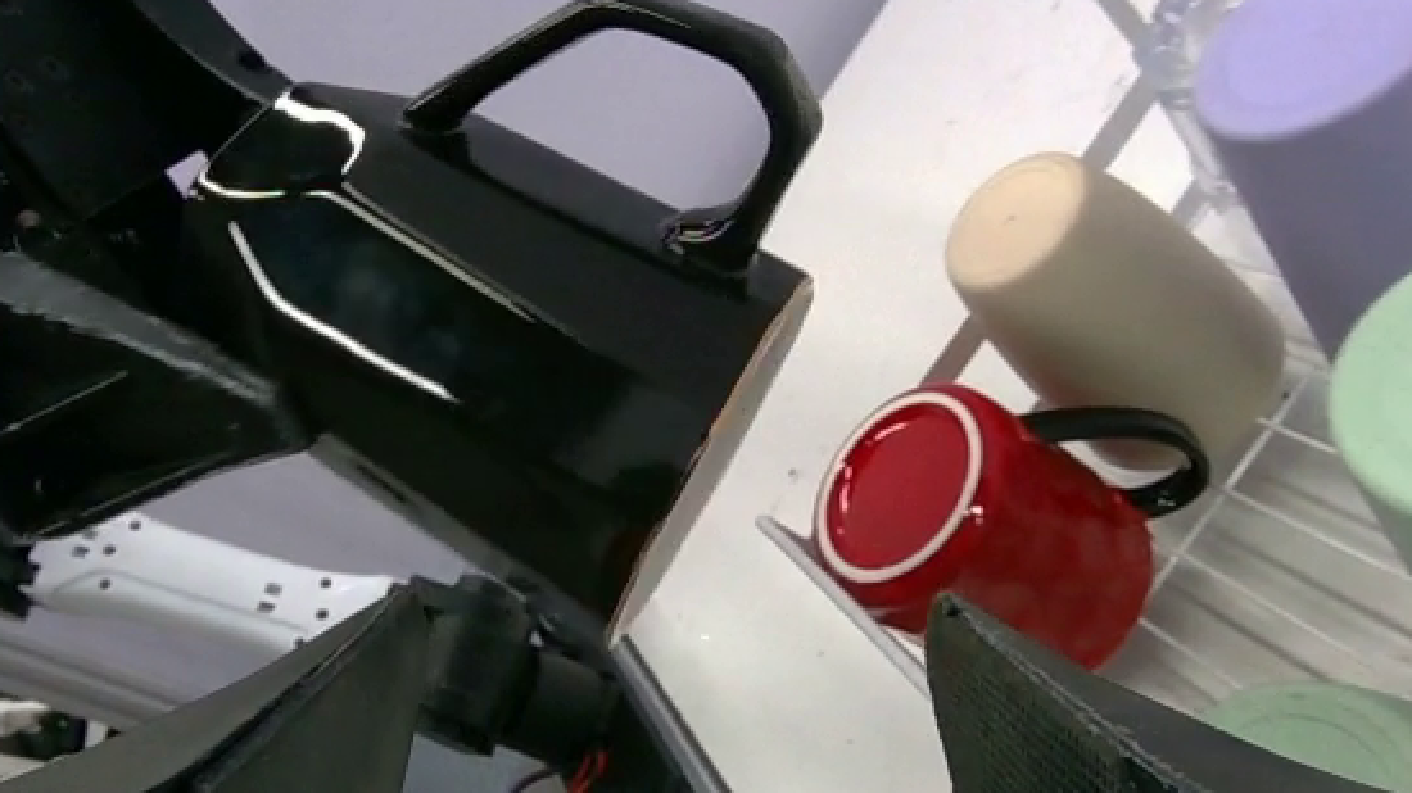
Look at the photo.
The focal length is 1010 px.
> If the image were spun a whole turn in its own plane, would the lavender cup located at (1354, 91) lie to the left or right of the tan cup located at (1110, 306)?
Right.
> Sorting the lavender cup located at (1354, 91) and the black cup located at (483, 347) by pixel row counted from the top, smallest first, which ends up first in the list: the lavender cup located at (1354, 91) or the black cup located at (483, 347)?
The lavender cup.
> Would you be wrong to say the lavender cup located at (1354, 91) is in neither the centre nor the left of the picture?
No.
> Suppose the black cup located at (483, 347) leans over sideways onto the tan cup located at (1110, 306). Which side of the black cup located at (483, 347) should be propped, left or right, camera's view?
Right.
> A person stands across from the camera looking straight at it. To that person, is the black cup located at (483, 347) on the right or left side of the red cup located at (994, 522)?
Right.
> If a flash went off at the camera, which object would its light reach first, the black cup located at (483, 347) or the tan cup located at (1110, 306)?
The black cup.
